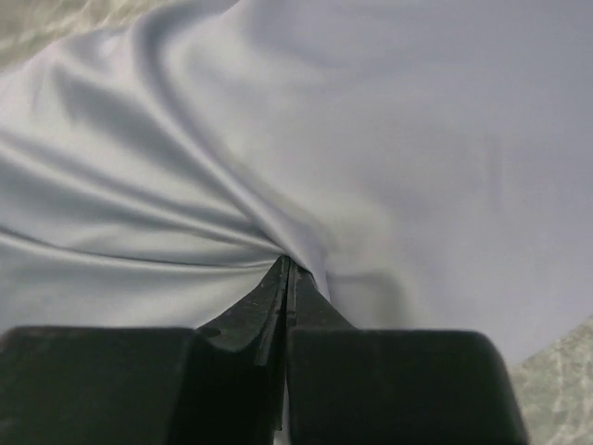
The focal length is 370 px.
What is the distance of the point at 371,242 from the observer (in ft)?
0.714

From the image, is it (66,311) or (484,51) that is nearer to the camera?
(66,311)

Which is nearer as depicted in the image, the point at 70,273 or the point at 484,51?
the point at 70,273

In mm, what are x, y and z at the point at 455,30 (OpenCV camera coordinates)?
(102, -129, 244)

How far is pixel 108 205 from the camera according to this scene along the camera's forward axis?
0.206 m

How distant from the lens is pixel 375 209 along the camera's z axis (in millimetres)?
221

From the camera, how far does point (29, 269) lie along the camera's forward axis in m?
0.208

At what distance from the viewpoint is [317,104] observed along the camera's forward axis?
0.225m

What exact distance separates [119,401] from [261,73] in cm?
22.3

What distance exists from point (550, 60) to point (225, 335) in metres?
0.284

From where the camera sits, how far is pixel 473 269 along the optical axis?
0.739ft

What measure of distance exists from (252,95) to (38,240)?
0.153 m

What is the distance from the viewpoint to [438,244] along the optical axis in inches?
8.77

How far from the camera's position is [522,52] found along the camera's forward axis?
0.805 feet

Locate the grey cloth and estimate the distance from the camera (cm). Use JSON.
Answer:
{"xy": [371, 139], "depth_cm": 22.6}

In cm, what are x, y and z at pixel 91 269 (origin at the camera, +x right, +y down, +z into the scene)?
(-12.2, 2.8, 20.8)

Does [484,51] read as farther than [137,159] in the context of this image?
Yes

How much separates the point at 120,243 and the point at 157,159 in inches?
2.06
